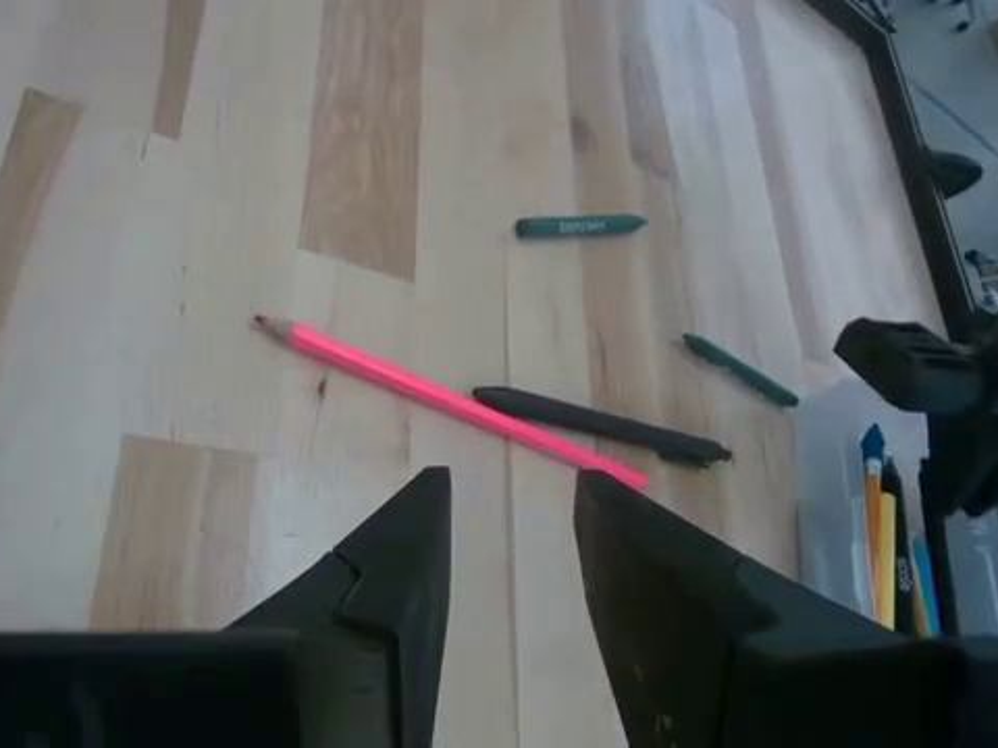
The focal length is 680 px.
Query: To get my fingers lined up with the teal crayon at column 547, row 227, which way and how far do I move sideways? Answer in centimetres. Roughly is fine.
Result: right by 3 cm
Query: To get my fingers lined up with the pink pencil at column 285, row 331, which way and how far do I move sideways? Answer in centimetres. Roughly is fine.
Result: left by 6 cm
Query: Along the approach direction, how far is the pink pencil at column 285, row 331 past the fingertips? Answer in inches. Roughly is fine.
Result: 5 in
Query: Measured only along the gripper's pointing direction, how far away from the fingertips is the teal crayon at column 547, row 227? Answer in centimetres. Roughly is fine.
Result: 21 cm
